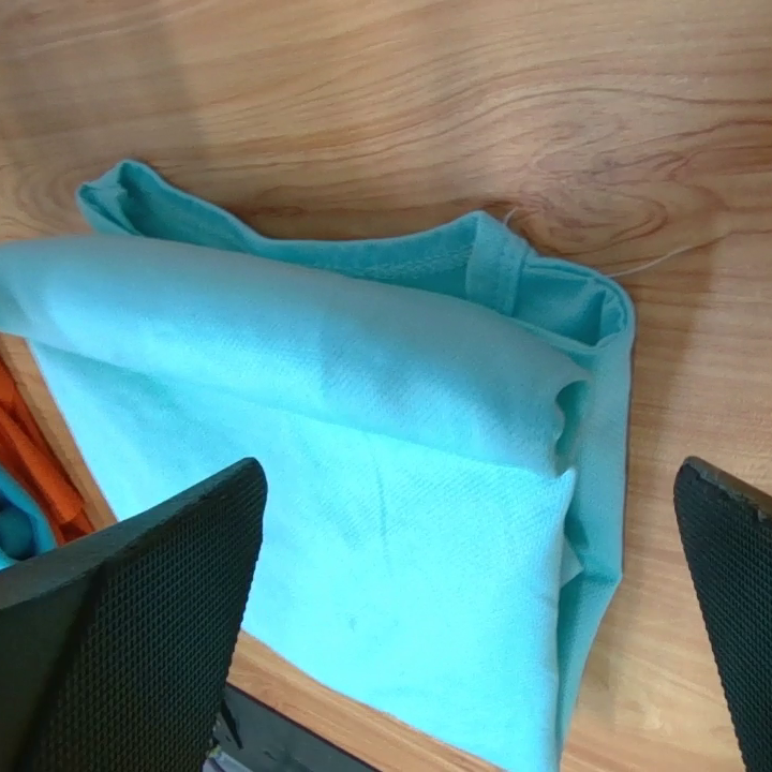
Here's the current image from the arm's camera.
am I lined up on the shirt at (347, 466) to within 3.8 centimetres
no
